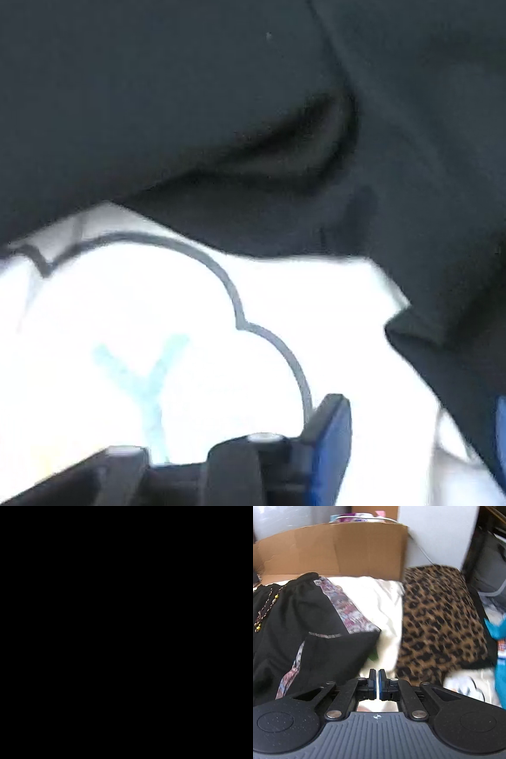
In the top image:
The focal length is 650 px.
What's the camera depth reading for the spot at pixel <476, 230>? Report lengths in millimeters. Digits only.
203
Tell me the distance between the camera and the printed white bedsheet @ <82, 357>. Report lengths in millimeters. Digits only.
196
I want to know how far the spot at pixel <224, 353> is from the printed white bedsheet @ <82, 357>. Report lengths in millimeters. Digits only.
45
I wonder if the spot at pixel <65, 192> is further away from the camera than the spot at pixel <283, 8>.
no
